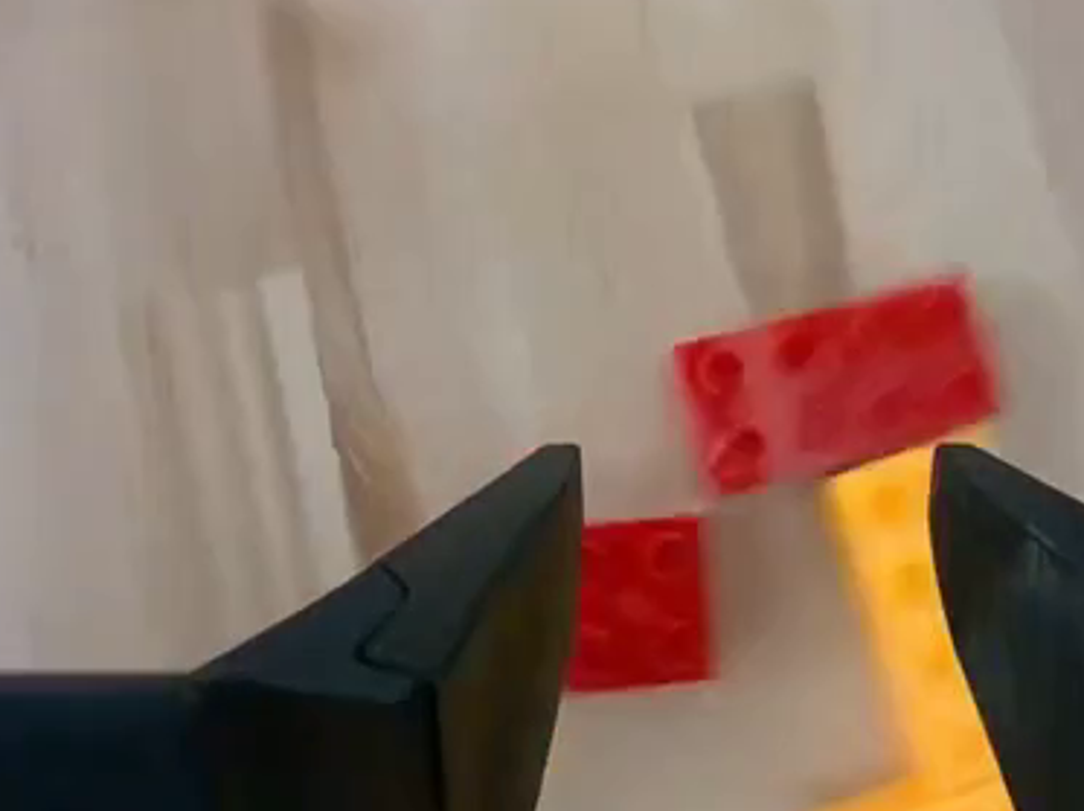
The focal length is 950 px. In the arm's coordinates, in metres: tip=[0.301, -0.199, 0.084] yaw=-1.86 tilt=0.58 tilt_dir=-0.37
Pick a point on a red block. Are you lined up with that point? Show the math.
Red block: pixel (835, 379)
Where the gripper would land: (704, 517)
Error right in the image ≈ 0.025 m
Error up in the image ≈ 0.027 m
Image right, in the arm's axes = (cos(yaw), sin(yaw)) = (cos(-1.86), sin(-1.86)) = (-0.285, -0.958)
Image up, in the arm's axes = (-sin(yaw), cos(yaw)) = (0.958, -0.285)
Move = error right × image right + error up × image up = 0.025 × (-0.285, -0.958) + 0.027 × (0.958, -0.285) = (0.019, -0.032) m
Target = tip + move = (0.301, -0.199) + (0.019, -0.032) = (0.320, -0.231) m
Length of the move = √(0.019² + (-0.032)²) = 0.037 m
Lined up (within 0.02 m)? 0.037 ≥ 0.02, so no
